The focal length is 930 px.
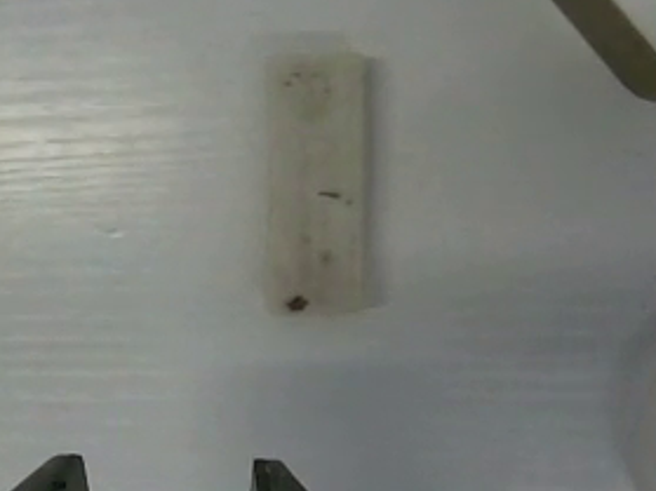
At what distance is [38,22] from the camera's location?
0.663ft

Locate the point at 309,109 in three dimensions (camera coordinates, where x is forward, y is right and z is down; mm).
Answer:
(196, -5, -28)

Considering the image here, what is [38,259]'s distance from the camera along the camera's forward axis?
0.207 meters

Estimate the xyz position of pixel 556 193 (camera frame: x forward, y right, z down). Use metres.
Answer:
(0.209, 0.048, -0.010)

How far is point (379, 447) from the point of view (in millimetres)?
213

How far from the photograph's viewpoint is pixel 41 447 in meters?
0.211

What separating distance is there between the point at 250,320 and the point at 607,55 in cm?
9.2

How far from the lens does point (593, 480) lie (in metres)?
0.215

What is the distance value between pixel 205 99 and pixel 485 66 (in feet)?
0.195

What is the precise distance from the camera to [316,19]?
20.4cm

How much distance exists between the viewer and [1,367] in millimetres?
209

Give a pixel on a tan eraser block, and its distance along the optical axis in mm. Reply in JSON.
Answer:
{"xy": [320, 184], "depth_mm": 197}

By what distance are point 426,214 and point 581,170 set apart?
33 millimetres

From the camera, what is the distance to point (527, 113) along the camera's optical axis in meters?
0.207

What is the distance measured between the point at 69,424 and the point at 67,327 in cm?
2.3
